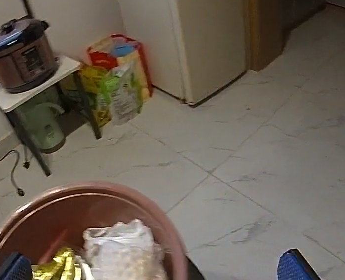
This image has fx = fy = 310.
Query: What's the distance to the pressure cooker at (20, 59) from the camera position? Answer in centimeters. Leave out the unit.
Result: 106.8
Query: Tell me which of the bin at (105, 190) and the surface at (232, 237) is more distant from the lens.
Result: surface at (232, 237)
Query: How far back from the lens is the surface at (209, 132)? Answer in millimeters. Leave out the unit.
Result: 1463
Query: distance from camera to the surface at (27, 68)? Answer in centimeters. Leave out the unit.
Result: 110.9
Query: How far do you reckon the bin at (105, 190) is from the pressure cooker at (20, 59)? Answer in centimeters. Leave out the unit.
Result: 94.3
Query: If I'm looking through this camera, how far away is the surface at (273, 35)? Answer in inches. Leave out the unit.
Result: 68.9
